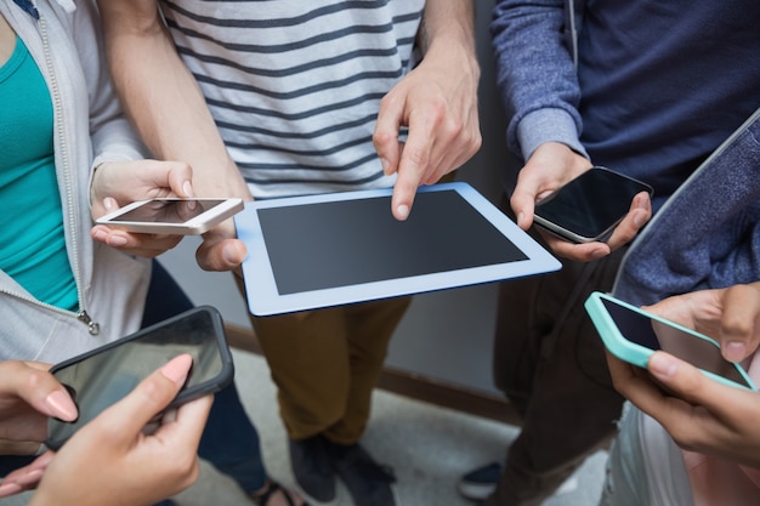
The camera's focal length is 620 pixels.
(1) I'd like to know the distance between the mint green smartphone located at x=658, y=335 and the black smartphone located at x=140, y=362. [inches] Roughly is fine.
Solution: about 14 inches
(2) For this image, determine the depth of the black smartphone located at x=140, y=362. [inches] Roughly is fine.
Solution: about 17 inches
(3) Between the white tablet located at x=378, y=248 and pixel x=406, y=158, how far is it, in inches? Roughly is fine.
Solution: about 3 inches
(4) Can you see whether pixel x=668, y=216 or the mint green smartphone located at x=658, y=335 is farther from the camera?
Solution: pixel x=668, y=216
